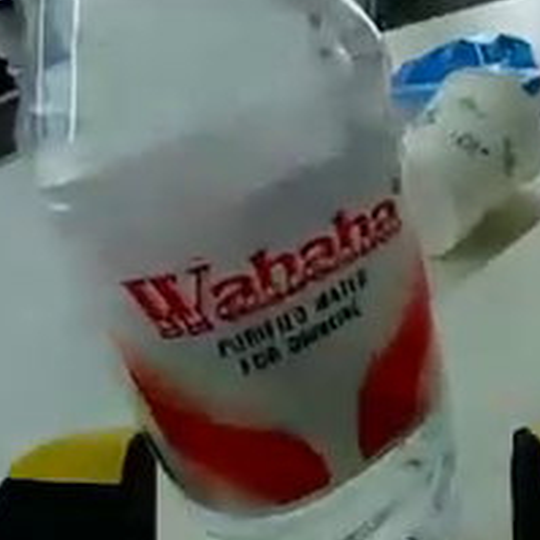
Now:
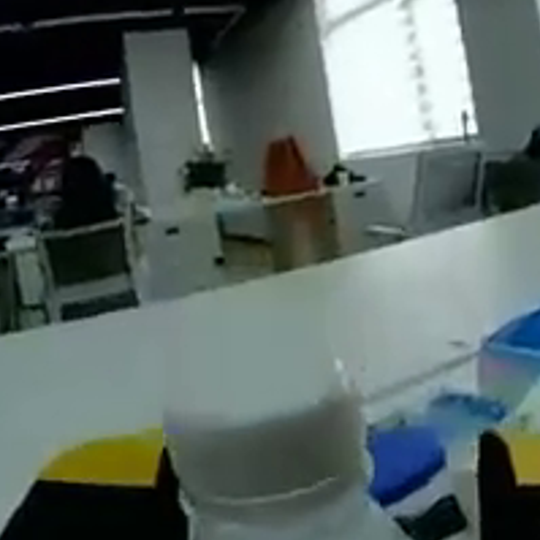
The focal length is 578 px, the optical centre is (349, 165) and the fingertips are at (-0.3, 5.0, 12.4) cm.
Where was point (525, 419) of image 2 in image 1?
[433, 113]
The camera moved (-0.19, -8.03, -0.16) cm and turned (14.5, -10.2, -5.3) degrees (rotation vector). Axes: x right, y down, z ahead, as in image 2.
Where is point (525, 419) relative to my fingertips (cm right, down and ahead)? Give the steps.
Match in image 1: (433, 113)
Lens distortion: too large to triangulate
Depth ≈ 27.1 cm
Right of the camera ≈ 9.2 cm
Down from the camera ≈ 13.3 cm
Offset = (right, down, depth) - fingertips = (9.2, 13.3, 27.1) - (-0.3, 5.0, 12.4) = (9.5, 8.3, 14.7) cm
Between the fingers? no
